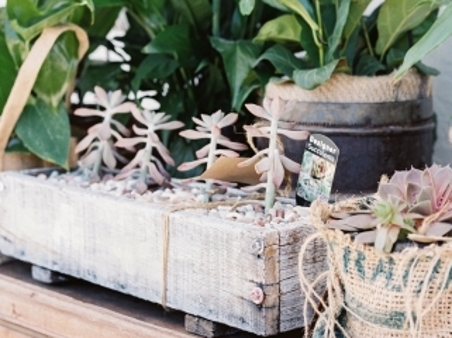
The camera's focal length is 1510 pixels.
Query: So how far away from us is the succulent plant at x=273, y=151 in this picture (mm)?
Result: About 1783 millimetres from the camera.
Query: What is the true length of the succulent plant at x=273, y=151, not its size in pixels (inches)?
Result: 5.3 inches, roughly.
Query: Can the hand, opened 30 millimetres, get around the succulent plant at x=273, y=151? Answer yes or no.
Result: No.
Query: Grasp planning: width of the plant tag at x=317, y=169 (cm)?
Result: Roughly 4.1 centimetres.
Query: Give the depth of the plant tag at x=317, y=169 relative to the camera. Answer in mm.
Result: Around 1777 millimetres.
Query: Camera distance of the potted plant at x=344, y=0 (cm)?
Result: Roughly 191.6 centimetres from the viewpoint.
